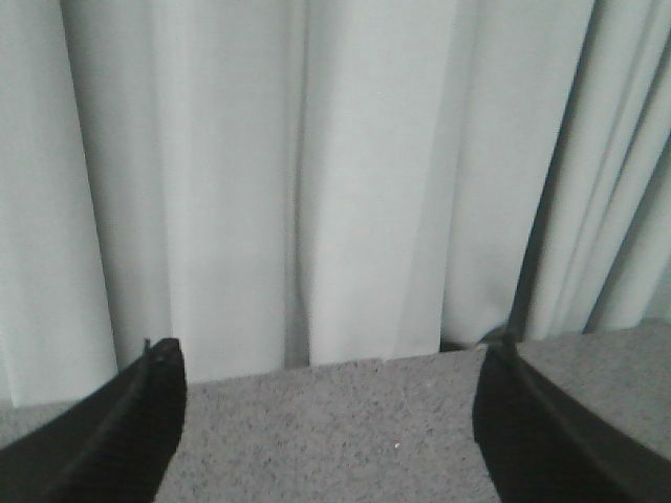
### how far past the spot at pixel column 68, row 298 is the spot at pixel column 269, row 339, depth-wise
7.9 cm

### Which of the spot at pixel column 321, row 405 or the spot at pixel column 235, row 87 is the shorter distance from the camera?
the spot at pixel column 235, row 87

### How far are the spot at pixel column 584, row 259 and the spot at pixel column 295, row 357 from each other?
29.9 cm

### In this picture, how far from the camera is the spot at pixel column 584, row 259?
51.3 cm

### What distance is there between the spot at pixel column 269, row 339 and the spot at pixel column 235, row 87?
20.3 cm

